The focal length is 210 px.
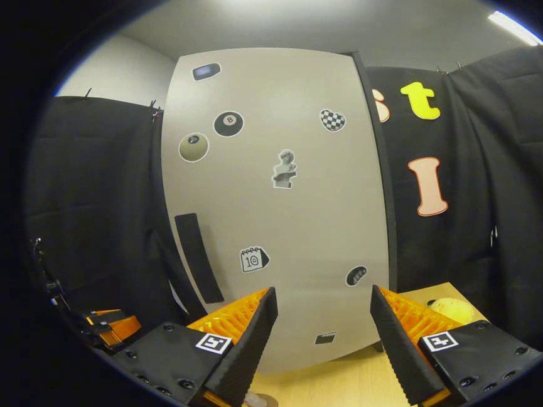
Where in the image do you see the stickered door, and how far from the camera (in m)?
(282, 227), 0.283 m

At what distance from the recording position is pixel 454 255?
25.00 inches

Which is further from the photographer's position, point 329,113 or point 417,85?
point 417,85

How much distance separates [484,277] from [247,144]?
1193 mm

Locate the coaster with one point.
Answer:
(262,402)

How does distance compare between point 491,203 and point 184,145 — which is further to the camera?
point 491,203

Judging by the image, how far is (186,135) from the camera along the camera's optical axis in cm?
25.1

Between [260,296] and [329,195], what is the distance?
0.21 m

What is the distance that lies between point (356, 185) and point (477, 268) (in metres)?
0.96

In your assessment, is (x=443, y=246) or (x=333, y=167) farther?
(x=443, y=246)

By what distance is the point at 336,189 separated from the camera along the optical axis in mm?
296

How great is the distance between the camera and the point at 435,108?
694 millimetres

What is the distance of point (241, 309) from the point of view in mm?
112

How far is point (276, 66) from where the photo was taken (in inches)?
10.64

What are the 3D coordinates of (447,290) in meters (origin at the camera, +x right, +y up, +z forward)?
(0.740, -0.450, 0.549)

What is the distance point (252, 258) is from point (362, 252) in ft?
0.61

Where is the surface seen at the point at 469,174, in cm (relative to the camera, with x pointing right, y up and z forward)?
(91.9, 17.3, 59.6)

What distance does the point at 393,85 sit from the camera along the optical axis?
77.5 cm

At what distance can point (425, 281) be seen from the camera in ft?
2.27
